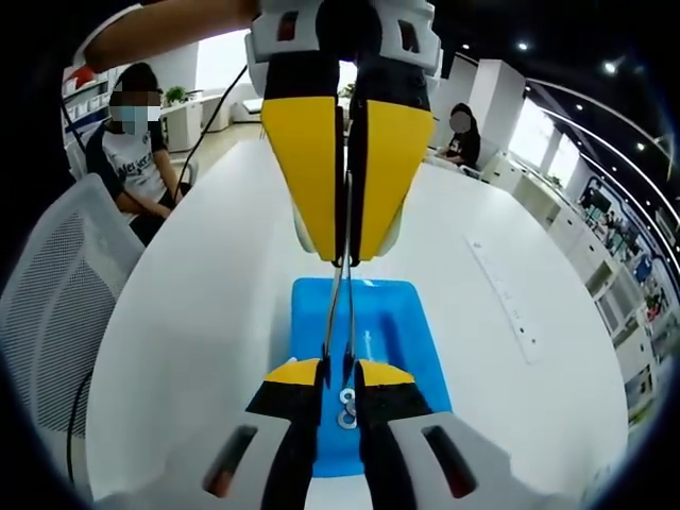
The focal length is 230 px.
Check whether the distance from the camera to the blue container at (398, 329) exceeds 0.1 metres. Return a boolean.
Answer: True
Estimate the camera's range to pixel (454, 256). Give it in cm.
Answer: 36.6 centimetres.
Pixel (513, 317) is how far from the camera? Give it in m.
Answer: 0.284 metres.
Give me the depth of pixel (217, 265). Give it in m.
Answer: 0.260 metres.
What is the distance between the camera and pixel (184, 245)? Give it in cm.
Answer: 27.1 centimetres.
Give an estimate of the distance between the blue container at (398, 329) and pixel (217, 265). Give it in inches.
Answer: 9.3 inches.
